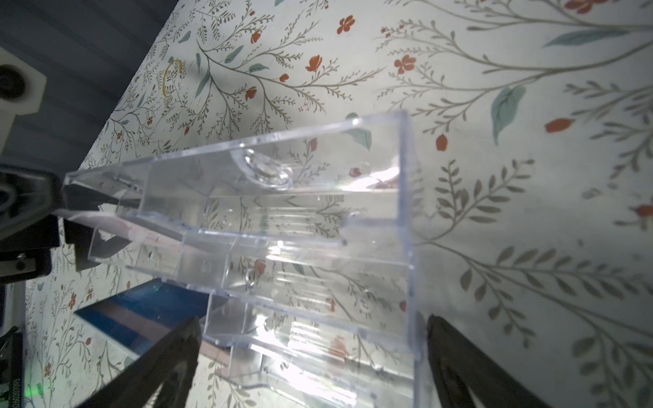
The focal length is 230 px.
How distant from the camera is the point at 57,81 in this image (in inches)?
15.70

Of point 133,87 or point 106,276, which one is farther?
point 133,87

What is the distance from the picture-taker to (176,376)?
0.257 ft

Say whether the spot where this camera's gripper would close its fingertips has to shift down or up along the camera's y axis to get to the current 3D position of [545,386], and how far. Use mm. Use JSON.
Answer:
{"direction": "down", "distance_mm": 20}

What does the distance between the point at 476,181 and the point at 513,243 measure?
3.2 centimetres

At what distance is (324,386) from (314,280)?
0.054 meters

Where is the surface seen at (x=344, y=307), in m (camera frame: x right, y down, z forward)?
(0.018, 0.061, 0.137)

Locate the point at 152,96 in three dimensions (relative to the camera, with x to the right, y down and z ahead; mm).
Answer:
(-253, -150, 357)

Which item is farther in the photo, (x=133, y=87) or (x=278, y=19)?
(x=133, y=87)

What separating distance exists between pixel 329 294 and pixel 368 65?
15.9 centimetres

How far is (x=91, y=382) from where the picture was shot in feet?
0.782

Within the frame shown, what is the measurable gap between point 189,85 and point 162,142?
0.265ft

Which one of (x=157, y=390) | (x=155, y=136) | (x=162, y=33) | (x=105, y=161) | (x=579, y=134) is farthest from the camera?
(x=162, y=33)

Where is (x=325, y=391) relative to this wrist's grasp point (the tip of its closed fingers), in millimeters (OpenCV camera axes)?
(7, 52, 36)

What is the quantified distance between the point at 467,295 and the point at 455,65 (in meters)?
0.128

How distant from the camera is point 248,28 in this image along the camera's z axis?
273 mm

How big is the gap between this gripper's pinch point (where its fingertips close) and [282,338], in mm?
69

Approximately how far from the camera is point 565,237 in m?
0.101

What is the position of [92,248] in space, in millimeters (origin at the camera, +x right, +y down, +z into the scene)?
(-181, 38, 186)

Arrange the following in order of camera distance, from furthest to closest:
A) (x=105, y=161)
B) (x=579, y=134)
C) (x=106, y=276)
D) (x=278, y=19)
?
(x=105, y=161) > (x=106, y=276) > (x=278, y=19) > (x=579, y=134)

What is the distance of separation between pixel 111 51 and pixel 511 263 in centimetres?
63.5

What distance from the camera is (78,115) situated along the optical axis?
0.437 m

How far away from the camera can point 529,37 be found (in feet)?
0.421

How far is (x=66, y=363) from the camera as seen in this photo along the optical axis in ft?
0.895

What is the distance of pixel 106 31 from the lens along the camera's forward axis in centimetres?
40.9

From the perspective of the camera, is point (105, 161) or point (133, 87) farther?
point (133, 87)

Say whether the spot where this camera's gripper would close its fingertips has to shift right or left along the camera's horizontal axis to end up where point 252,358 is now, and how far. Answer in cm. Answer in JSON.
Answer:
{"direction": "left", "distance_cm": 4.1}
